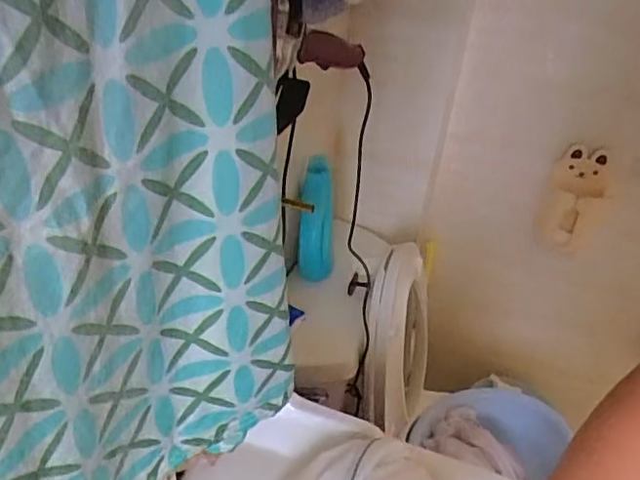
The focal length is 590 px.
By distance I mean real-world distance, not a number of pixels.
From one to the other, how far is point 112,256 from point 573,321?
1335 mm

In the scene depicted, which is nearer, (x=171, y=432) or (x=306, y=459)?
(x=171, y=432)

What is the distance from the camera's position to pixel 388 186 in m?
1.329

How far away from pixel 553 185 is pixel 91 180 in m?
1.306

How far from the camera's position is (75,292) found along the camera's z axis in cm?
25.0

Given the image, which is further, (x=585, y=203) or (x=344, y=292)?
(x=585, y=203)

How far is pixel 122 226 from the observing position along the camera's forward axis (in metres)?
0.269

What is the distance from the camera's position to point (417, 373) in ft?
4.669

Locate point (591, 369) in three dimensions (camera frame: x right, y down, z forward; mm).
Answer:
(655, 312, 1412)

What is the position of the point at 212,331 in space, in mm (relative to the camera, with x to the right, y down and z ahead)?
(-64, 54, 345)

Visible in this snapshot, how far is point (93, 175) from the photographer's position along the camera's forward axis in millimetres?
239

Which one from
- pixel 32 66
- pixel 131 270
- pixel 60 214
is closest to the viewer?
pixel 32 66

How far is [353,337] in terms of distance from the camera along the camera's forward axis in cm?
104.6

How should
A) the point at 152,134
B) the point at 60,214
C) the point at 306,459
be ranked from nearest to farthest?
the point at 60,214
the point at 152,134
the point at 306,459

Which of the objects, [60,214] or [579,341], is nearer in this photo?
[60,214]

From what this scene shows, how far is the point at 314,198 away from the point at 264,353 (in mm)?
748

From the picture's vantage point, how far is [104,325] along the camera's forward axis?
279 millimetres

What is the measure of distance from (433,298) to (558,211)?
46.2 centimetres

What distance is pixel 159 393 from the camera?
351mm

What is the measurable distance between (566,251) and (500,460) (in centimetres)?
49.9

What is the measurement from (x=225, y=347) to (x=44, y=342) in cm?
12.5

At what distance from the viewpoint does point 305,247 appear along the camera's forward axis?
45.21 inches

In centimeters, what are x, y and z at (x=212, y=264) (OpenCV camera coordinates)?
(-5.9, 1.4, 32.2)
